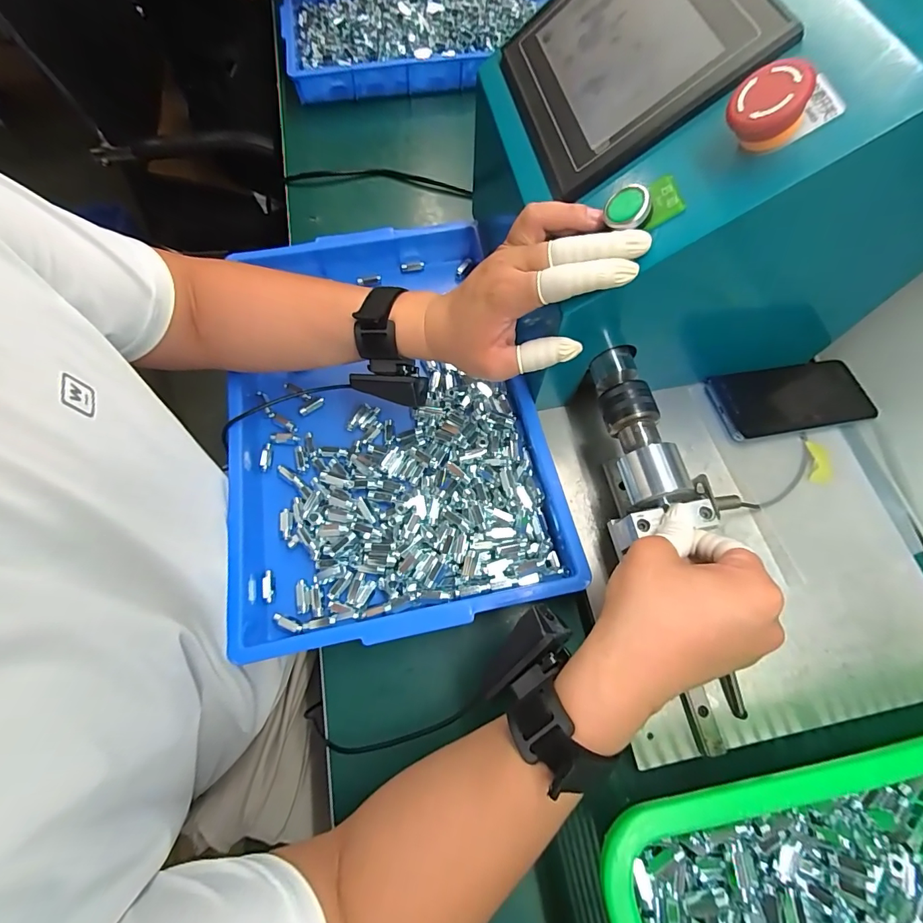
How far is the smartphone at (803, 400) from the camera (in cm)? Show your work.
Edge pixels: (716, 410), (862, 387)
Physical span across the view: about 14.5 cm
Apparent span = sqrt((862 - 716)^2 + (410 - 387)^2) = 148 px
Focal length: about 430 px
Depth = focal length * physical span / apparent span = 430 * 14.5 / 148 = 42.1 cm
